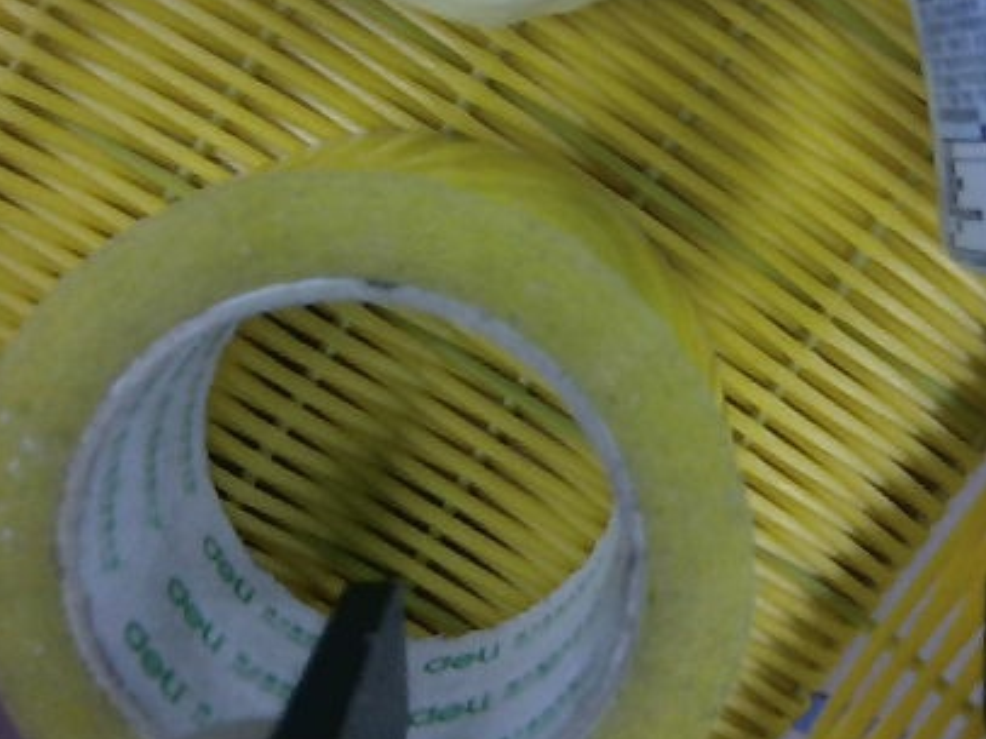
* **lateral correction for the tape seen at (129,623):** left
